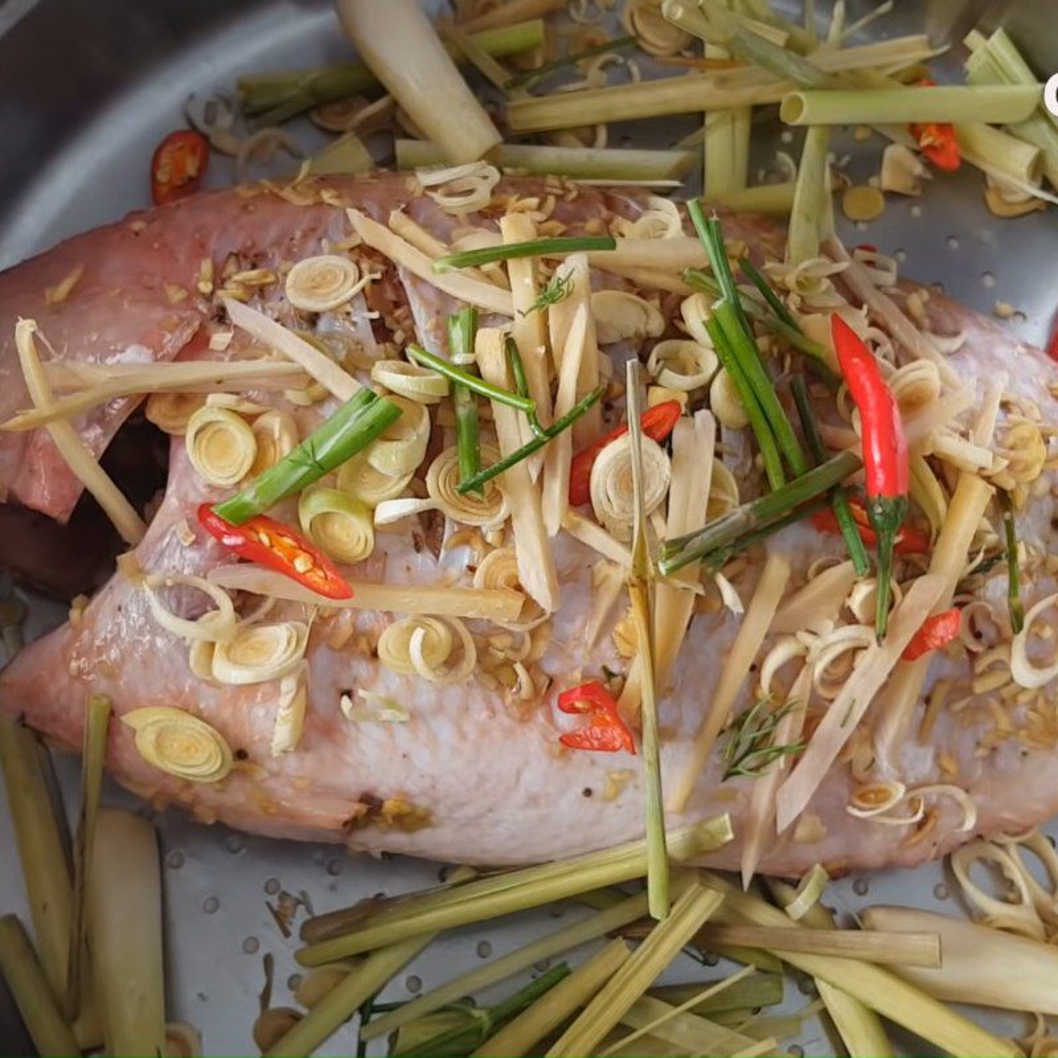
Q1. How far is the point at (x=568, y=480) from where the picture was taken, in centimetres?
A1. Around 39.5 cm.

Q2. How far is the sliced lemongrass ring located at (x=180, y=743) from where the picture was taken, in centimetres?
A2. Around 40.7 cm.

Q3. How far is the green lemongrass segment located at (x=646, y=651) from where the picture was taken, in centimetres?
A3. Around 38.9 cm.

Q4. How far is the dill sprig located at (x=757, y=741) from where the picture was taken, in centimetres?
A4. Around 41.1 cm.

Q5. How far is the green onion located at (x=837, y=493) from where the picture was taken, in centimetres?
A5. Around 40.9 cm.

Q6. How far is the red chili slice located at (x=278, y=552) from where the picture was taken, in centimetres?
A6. Around 39.1 cm.

